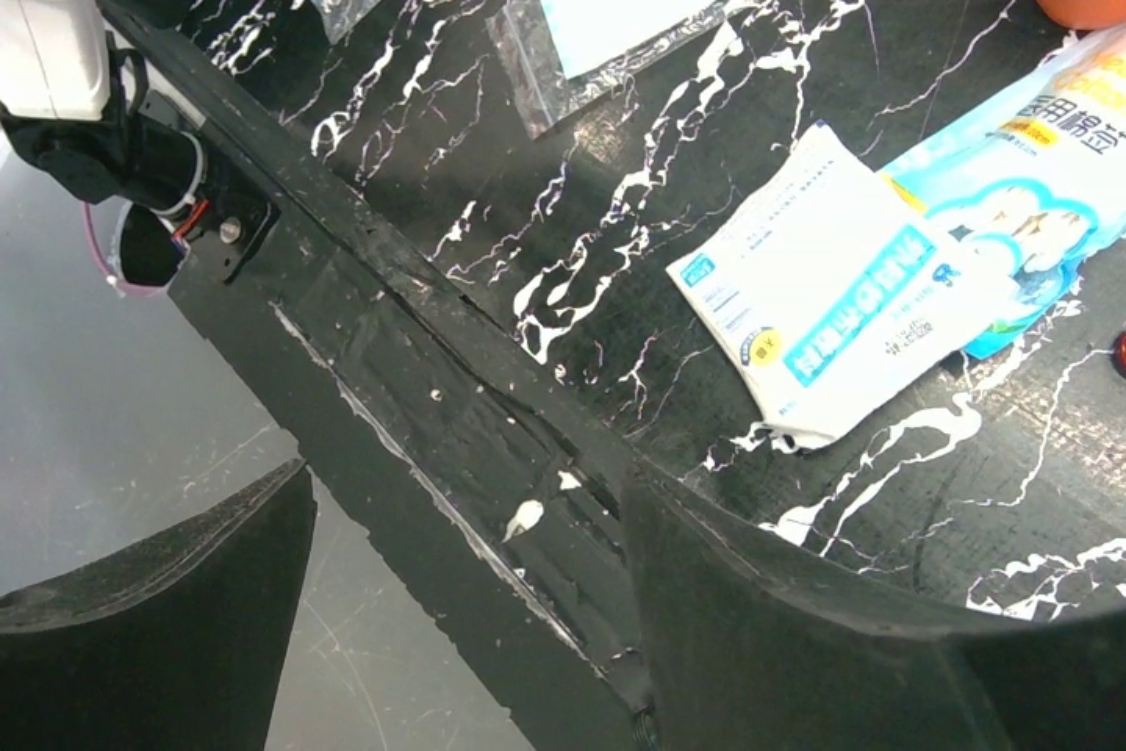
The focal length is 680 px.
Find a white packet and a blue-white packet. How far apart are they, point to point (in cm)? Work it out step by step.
White packet: pixel (839, 293), depth ≈ 27.7 cm
Blue-white packet: pixel (1012, 180), depth ≈ 25.8 cm
Difference in the image plane ≈ 7.0 cm
Depth difference = 27.7 - 25.8 = 1.9 cm
Straight-line distance = √(difference in the image plane² + depth difference²) = √(7.0² + 1.9²) = 7.3 cm
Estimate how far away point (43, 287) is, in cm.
62.2
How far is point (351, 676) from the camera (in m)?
0.41
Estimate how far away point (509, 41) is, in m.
0.40
